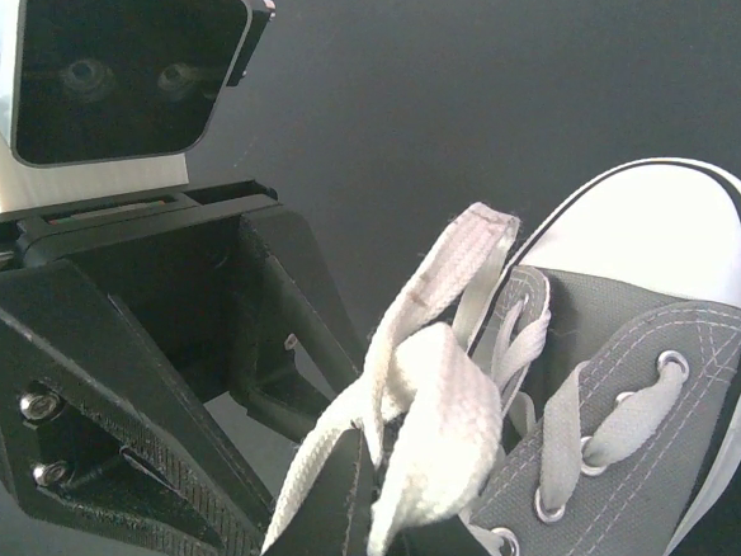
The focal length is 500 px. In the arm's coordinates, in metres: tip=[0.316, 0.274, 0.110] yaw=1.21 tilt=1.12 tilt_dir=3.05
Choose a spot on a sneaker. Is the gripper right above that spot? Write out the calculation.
Sneaker: pixel (608, 350)
Where the gripper would land: (376, 454)
Error right in the image ≈ 0.043 m
Error up in the image ≈ 0.033 m
Image right, in the arm's axes = (cos(yaw), sin(yaw)) = (cos(1.21), sin(1.21)) = (0.353, 0.936)
Image up, in the arm's axes = (-sin(yaw), cos(yaw)) = (-0.936, 0.353)
Move = error right × image right + error up × image up = 0.043 × (0.353, 0.936) + 0.033 × (-0.936, 0.353) = (-0.016, 0.052) m
Goal = tip + move = (0.316, 0.274) + (-0.016, 0.052) = (0.300, 0.326) m
Length of the move = √((-0.016)² + 0.052²) = 0.054 m
Lined up (within 0.02 m)? 0.054 ≥ 0.02, so no
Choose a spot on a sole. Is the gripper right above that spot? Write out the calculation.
Sole: pixel (740, 427)
Where the gripper would land: (376, 454)
Error right in the image ≈ 0.068 m
Error up in the image ≈ 0.015 m
Image right, in the arm's axes = (cos(yaw), sin(yaw)) = (cos(1.21), sin(1.21)) = (0.353, 0.936)
Image up, in the arm's axes = (-sin(yaw), cos(yaw)) = (-0.936, 0.353)
Move = error right × image right + error up × image up = 0.068 × (0.353, 0.936) + 0.015 × (-0.936, 0.353) = (0.010, 0.069) m
Goal = tip + move = (0.316, 0.274) + (0.010, 0.069) = (0.326, 0.343) m
Length of the move = √(0.010² + 0.069²) = 0.070 m
Lined up (within 0.02 m)? 0.070 ≥ 0.02, so no
